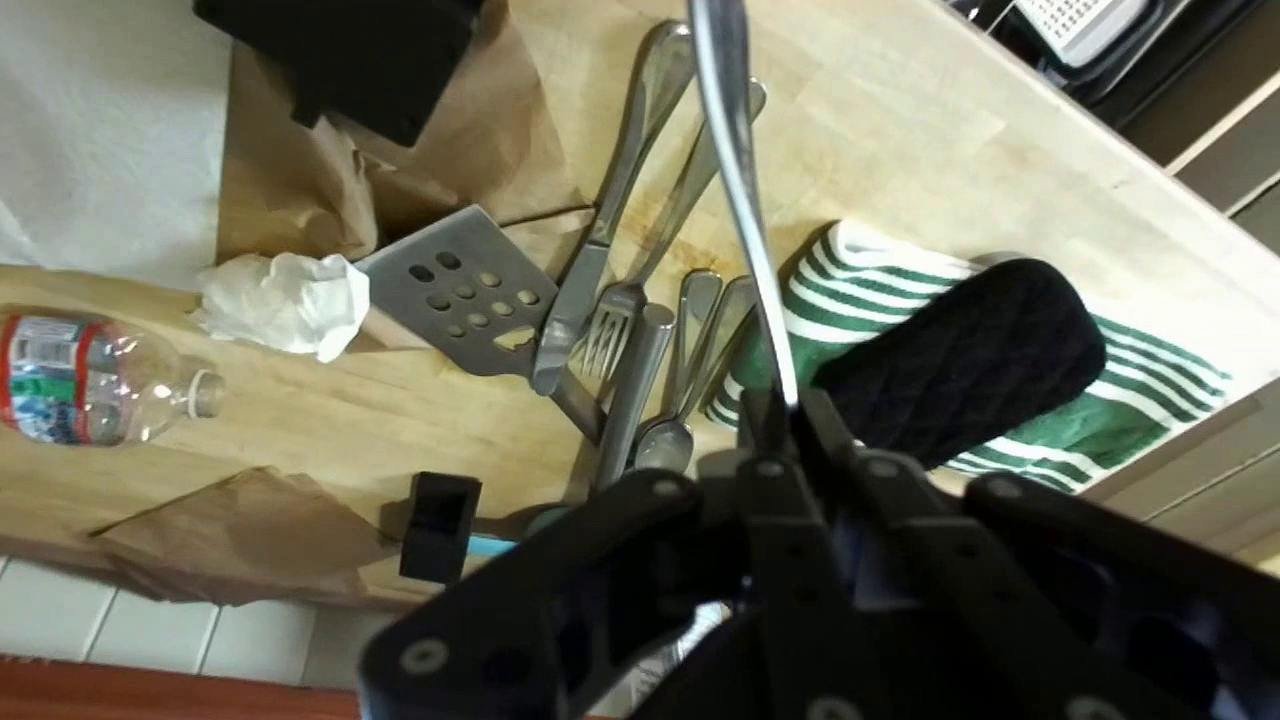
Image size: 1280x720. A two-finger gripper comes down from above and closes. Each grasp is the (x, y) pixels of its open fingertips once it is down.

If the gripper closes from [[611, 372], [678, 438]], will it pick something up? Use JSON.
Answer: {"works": false, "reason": "too_narrow"}

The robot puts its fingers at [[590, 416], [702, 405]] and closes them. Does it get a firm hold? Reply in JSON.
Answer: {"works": true}

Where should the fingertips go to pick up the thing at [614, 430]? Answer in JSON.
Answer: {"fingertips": [[593, 389], [714, 387]]}

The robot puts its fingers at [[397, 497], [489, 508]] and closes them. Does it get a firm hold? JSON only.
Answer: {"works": true}

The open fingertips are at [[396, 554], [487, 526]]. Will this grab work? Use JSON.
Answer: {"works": true}

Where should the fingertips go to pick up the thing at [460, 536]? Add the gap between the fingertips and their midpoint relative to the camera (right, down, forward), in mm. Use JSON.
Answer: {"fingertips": [[393, 519], [482, 527]], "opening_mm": 69, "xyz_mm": [-165, 128, 584]}

